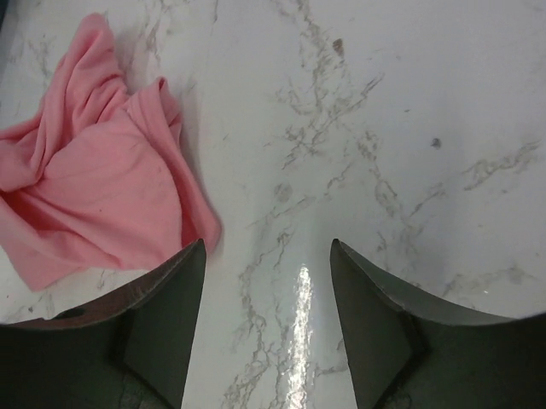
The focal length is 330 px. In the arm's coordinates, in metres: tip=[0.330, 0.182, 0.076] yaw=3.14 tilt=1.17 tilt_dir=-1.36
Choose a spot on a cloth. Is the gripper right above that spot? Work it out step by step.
Cloth: pixel (99, 189)
Spot straight below the gripper: (314, 262)
Error right in the picture ≈ -0.157 m
Error up in the picture ≈ 0.060 m
Picture right, in the arm's axes = (cos(yaw), sin(yaw)) = (cos(3.14), sin(3.14)) = (-1.000, 0.002)
Picture up, in the arm's axes = (-sin(yaw), cos(yaw)) = (-0.002, -1.000)
Move = error right × picture right + error up × picture up = -0.157 × (-1.000, 0.002) + 0.060 × (-0.002, -1.000) = (0.157, -0.060) m
New position = tip + move = (0.330, 0.182) + (0.157, -0.060) = (0.487, 0.122) m
Length of the move = √(0.157² + (-0.060)²) = 0.168 m
Lined up (within 0.02 m)? 0.168 ≥ 0.02, so no
